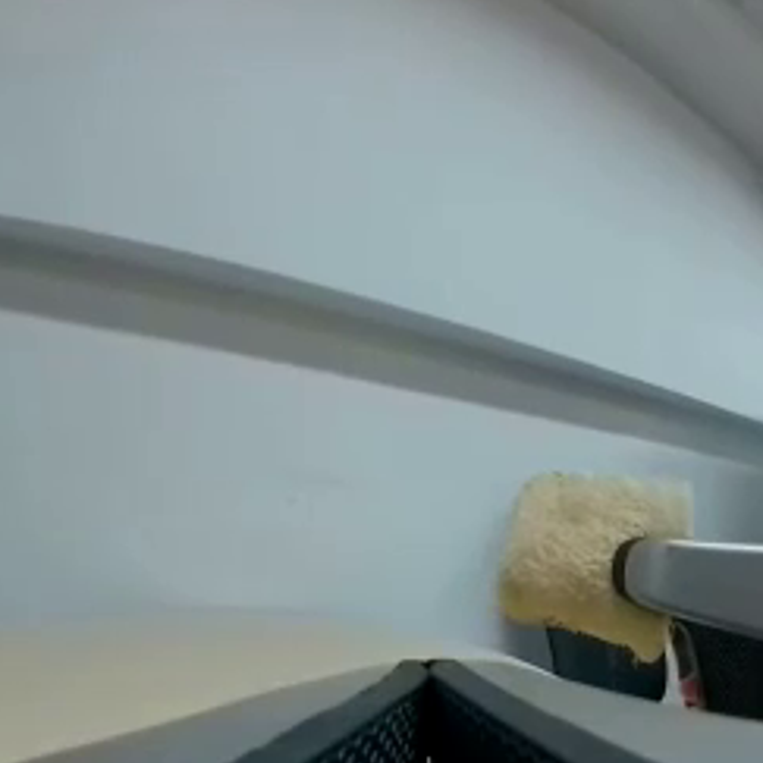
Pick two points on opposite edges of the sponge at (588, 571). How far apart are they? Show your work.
Physical size ~ 6.0 cm
Opposite edges: (576, 633), (608, 476)
Size in pixels = sqrt((608 - 576)**2 + (633 - 476)**2) = 160 px
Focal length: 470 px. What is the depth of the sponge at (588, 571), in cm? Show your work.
Depth = focal length * physical size / size in pixels = 470 * 6.0 / 160 = 17.6 cm
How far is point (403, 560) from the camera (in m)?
1.09
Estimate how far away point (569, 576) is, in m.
0.16
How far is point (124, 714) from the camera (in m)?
0.43
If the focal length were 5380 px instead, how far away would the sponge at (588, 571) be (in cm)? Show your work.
Depth = focal length * physical size / size in pixels = 5380 * 6.0 / 160 = 201.8 cm
